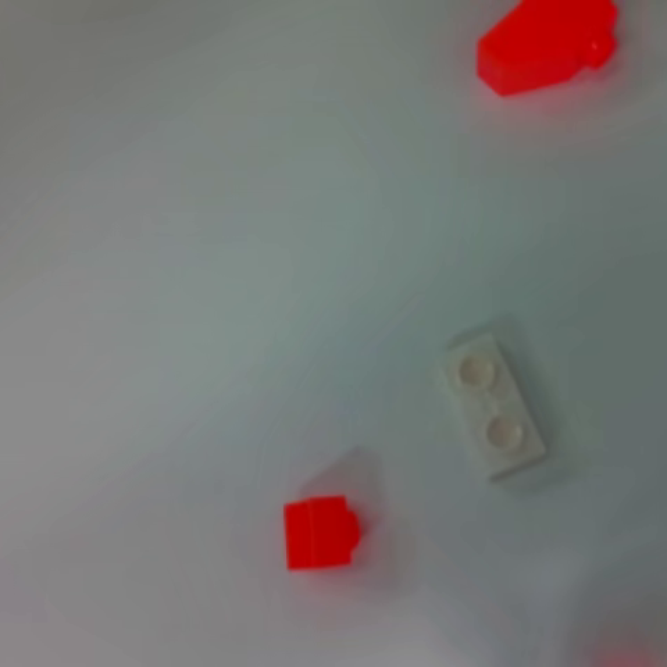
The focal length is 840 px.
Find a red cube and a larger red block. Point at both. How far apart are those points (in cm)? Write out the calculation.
Red cube: pixel (323, 535), depth ≈ 19.9 cm
Larger red block: pixel (544, 43), depth ≈ 21.9 cm
Gap in the image plane ≈ 13.5 cm
Depth gap = 21.9 − 19.9 = 2.0 cm
Total distance = √(gap in the image plane² + depth gap²) = √(13.5² + 2.0²) = 13.6 cm
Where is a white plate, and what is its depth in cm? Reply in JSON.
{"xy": [496, 418], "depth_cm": 20.6}
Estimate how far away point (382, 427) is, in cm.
21.2
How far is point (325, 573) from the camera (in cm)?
20.4
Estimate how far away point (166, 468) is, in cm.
21.3
